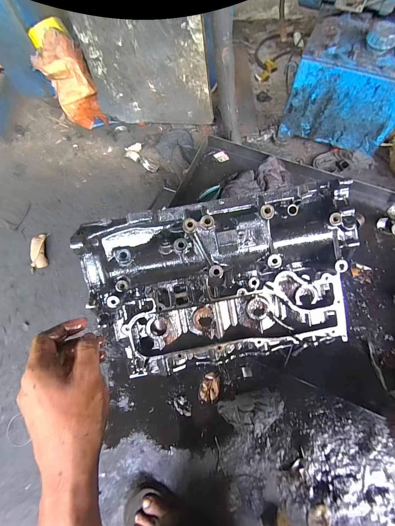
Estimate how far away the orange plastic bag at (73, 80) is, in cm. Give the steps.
Endpoints: (36, 24), (102, 125)
True size: about 49.0 cm
Apparent size = sqrt((102 - 36)^2 + (125 - 24)^2) = 121 px
Focal length: about 250 px
Distance = focal length * true size / apparent size = 250 * 49.0 / 121 = 101.2 cm
